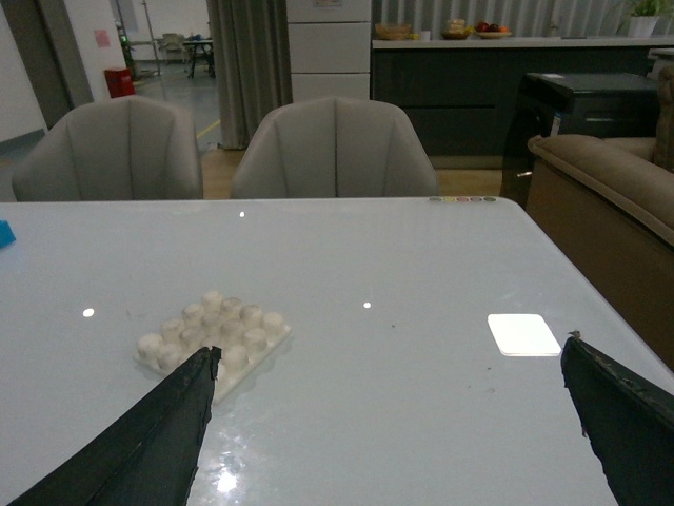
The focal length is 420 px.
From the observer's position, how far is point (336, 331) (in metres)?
0.515

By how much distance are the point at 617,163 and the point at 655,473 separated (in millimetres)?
1450

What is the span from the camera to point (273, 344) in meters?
0.494

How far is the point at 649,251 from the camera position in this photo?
1052 millimetres

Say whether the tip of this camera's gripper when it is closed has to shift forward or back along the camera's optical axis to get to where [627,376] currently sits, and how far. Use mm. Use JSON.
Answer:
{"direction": "back", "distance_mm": 19}

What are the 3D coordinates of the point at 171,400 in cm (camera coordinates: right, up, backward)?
(-3.2, -2.7, -8.0)

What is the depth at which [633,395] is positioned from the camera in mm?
77

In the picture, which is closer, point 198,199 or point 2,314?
point 2,314

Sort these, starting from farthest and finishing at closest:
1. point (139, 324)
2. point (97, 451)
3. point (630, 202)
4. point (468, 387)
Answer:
point (630, 202), point (139, 324), point (468, 387), point (97, 451)

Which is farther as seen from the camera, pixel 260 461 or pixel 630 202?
pixel 630 202

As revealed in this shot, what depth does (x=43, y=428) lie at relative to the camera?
0.389 metres

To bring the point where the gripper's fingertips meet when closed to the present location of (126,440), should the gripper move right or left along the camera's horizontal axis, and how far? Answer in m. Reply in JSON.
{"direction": "left", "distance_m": 0.043}

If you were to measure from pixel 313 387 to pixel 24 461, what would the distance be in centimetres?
26.2

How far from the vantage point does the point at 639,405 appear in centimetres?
7.5

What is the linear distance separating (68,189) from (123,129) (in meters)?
0.204

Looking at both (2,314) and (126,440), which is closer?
(126,440)

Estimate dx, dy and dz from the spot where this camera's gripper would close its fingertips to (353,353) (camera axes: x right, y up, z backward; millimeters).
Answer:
(10, -87, -382)

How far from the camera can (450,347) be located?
49.0cm

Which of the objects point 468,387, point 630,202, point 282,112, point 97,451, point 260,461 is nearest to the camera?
point 97,451

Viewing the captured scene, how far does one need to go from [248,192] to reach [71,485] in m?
0.870

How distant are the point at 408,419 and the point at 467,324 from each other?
0.562 feet

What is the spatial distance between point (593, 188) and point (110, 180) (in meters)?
1.380

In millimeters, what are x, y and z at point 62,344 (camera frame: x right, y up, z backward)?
(-320, -100, -483)

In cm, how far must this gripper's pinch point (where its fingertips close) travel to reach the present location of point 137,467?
5.3

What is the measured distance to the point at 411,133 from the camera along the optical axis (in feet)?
3.070

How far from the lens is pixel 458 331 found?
1.689 ft

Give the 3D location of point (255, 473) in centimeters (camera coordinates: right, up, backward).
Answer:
(-7.0, -18.3, -35.5)
